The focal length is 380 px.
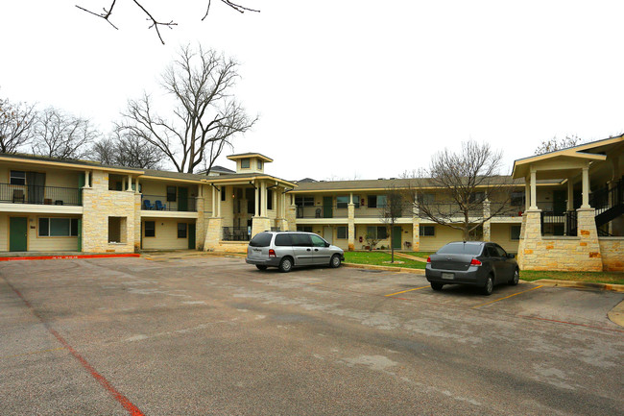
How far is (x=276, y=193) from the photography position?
31.0m

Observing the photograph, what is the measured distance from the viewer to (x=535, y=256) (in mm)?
16312

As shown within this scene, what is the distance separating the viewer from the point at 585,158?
616 inches

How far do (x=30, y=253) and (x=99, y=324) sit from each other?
20095mm

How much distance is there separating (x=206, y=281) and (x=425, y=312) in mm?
7767

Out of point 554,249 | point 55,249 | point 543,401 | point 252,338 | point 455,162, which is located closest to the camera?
point 543,401

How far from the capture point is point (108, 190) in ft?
82.9

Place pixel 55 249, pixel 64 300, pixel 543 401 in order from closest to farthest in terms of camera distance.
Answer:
pixel 543 401, pixel 64 300, pixel 55 249

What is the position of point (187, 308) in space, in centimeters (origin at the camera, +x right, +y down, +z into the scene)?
(-275, 223, 833)

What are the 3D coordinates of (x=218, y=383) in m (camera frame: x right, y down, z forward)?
(-1.05, 1.97, 4.23)

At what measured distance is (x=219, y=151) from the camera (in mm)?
43000

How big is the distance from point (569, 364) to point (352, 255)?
2083 centimetres

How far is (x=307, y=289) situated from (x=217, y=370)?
23.0ft

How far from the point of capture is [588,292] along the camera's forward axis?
11570 millimetres

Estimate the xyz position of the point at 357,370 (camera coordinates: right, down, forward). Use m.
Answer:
(0.58, 2.05, 4.75)

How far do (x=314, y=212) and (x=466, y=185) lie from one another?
17.4m

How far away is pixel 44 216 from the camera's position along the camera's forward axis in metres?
24.2

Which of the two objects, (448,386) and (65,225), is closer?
(448,386)

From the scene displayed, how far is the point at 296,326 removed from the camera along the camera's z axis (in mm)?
6977

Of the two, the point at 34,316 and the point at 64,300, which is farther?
the point at 64,300

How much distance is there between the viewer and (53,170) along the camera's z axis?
24.5 meters

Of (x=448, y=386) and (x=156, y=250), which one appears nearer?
(x=448, y=386)

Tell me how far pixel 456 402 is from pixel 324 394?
4.48ft
